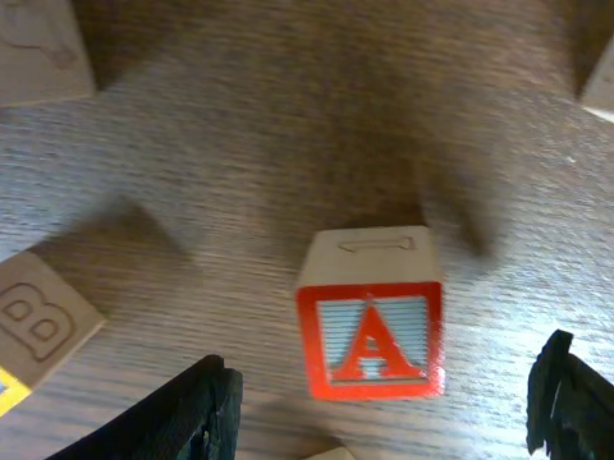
- Is the cube located at x=369, y=291 small enough across to fit a 1.2 cm opening?
(A) No
(B) Yes
- A
- Work out how far the cube located at x=369, y=291 is from the camera's viewpoint.
(A) 8.4 cm
(B) 12.9 cm
(C) 19.8 cm
- A
